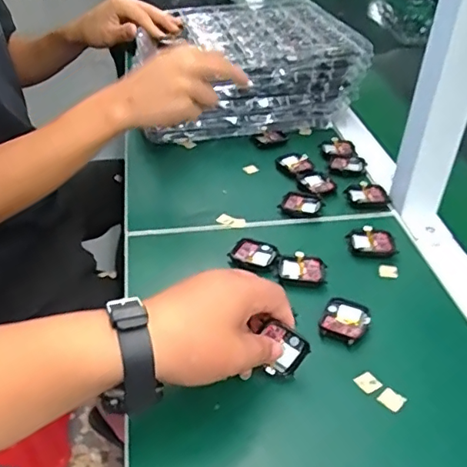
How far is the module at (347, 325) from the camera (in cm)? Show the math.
Opposite edges: (323, 312), (368, 330)
Physical span: about 4.2 cm
Span in pixels = sqrt((368 - 323)^2 + (330 - 312)^2) = 48 px
Focal length: about 530 px
Depth = focal length * physical span / span in pixels = 530 * 4.2 / 48 = 46.4 cm
